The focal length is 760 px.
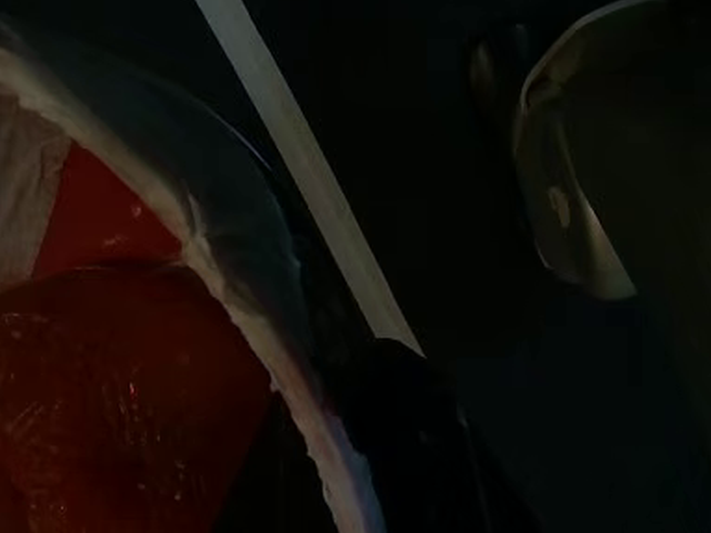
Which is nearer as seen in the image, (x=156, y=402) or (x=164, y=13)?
(x=156, y=402)

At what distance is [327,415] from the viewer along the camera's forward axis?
61 mm

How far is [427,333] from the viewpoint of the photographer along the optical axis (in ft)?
2.183

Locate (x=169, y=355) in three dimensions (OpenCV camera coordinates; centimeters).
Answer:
(-2.8, 1.3, 11.0)

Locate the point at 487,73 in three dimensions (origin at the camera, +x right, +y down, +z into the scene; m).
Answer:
(0.097, -0.144, 0.573)

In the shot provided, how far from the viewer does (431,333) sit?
2.182 ft

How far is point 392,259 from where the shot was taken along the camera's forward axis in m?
0.652

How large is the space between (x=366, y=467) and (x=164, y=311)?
5.8 cm

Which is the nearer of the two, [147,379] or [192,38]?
[147,379]

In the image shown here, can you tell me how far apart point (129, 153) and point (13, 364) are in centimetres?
7.1

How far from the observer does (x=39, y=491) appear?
115mm

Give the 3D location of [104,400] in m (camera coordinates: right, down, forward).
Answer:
(-0.038, 0.020, 0.111)

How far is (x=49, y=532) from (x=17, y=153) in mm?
61

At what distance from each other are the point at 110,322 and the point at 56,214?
0.024 m

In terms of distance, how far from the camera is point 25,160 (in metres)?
0.119

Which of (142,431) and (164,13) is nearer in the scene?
(142,431)

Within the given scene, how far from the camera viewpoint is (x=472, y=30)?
578mm

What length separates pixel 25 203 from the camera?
0.407 ft

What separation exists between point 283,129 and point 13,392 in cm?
52.7

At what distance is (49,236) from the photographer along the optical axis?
127 millimetres
